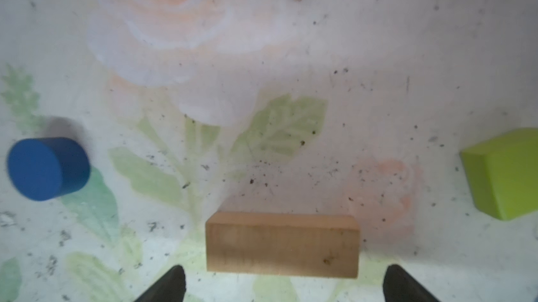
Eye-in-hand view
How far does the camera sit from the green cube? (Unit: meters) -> 0.092
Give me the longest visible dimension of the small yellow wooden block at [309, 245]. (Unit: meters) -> 0.073
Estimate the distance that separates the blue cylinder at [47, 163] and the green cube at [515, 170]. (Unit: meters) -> 0.215
